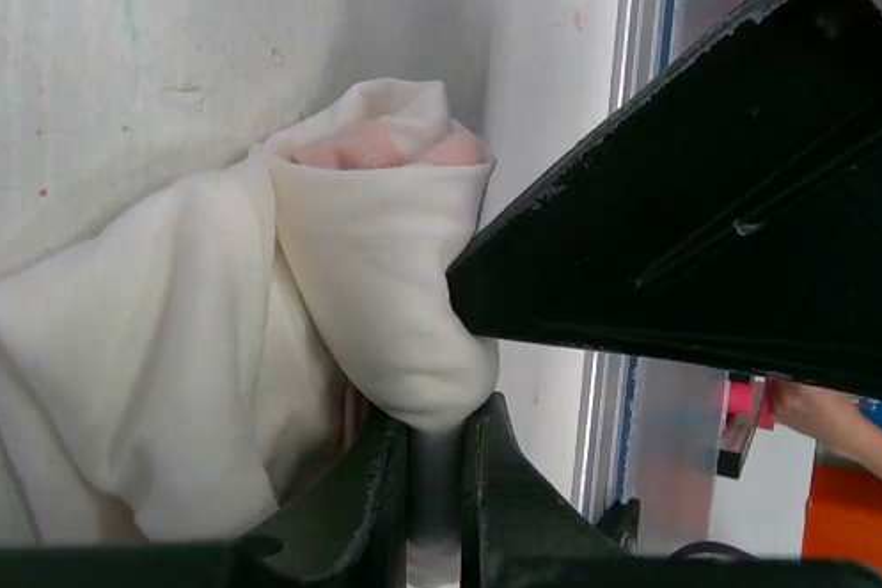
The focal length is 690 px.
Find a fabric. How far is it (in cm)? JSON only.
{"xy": [174, 370], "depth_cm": 9.0}
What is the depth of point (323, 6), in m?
0.12
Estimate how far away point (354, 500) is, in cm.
8.8
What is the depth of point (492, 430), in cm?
11.8
